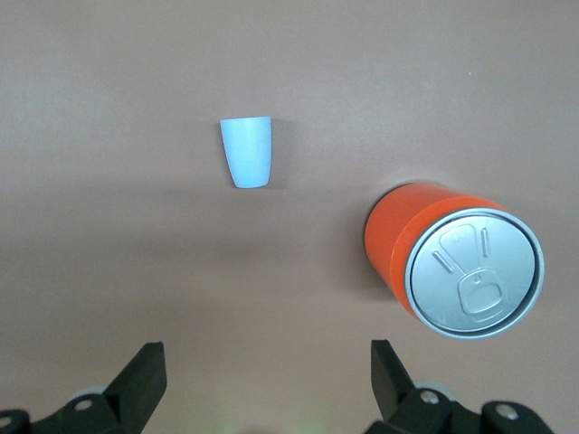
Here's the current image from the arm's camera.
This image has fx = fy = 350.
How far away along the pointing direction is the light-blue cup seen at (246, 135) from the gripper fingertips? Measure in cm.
Approx. 36.2 centimetres.
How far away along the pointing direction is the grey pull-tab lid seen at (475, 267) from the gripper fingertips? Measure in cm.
Approx. 24.3 centimetres.
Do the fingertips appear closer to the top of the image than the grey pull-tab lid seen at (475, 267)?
No.
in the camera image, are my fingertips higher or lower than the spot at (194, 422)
Higher.
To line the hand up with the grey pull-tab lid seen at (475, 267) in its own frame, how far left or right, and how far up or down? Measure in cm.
Right: 22.9 centimetres, down: 2.6 centimetres.
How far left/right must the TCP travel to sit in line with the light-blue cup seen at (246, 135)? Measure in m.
Left: 0.051 metres.
